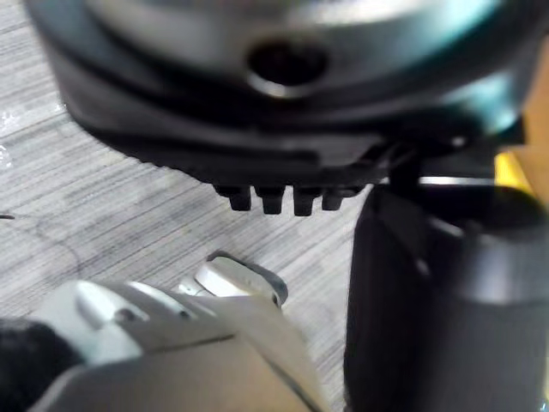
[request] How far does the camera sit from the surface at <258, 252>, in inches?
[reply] roughly 24.0 inches
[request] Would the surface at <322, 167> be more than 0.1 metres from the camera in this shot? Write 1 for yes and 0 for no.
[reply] 0
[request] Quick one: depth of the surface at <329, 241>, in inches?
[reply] roughly 25.7 inches
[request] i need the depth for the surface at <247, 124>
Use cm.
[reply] roughly 4.8 centimetres
